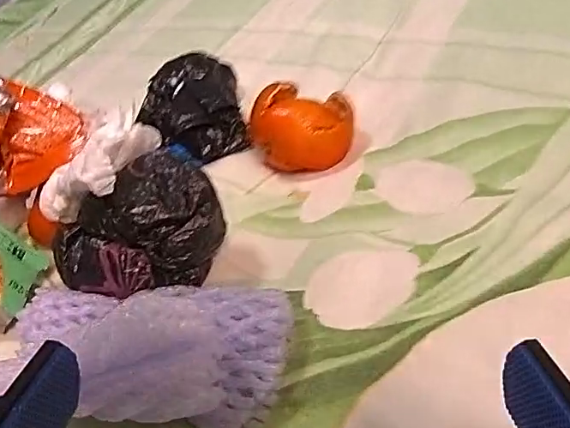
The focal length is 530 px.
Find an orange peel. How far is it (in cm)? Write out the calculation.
Location: (303, 126)
Opposite edges: (249, 122), (354, 137)
Size in pixels = sqrt((354 - 249)^2 + (137 - 122)^2) = 106 px
Real size ≈ 6.1 cm
Distance from the camera = focal length * real size / size in pixels = 530 * 6.1 / 106 = 30.5 cm
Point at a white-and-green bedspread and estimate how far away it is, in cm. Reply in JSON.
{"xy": [509, 169], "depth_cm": 25.9}
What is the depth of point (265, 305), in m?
0.208
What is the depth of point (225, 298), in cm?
20.9
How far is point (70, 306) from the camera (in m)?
0.212
